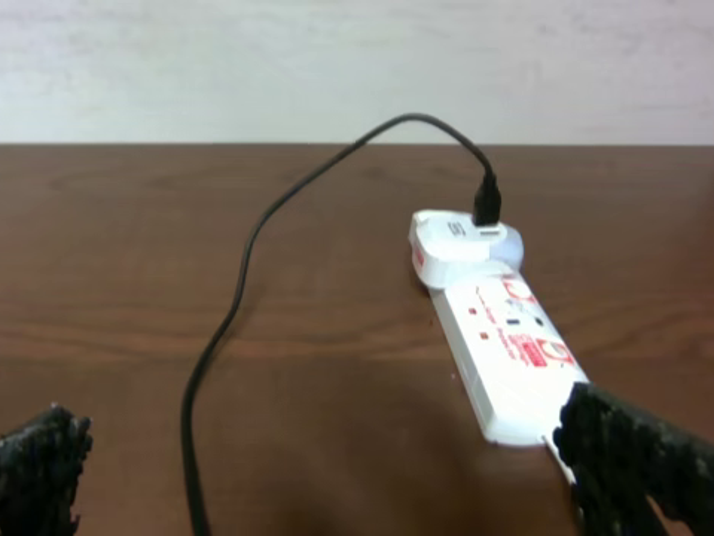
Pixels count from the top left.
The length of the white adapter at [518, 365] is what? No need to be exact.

It comes to about 15 centimeters.

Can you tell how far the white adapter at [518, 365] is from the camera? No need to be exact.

Depth: 27 centimeters.

